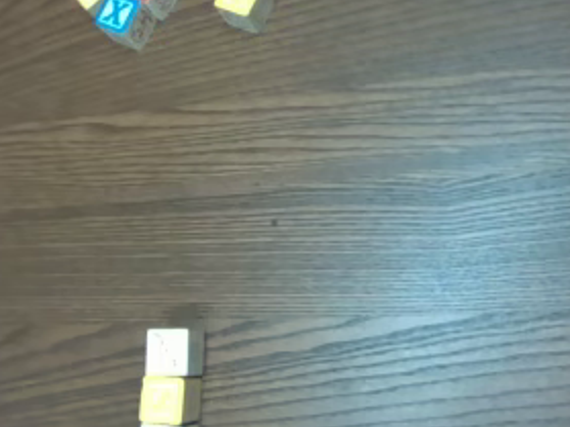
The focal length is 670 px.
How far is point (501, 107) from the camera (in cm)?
44.4
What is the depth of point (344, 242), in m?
0.453
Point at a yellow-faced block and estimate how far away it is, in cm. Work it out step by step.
Position in the image: (170, 393)
Edges: (142, 400), (199, 403)
Span in the image = sqrt((199 - 142)**2 + (403 - 400)**2) = 57 px
Real span ~ 3.7 cm
Distance from the camera = focal length * real span / span in the image = 670 * 3.7 / 57 = 43.5 cm
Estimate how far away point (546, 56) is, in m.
0.444
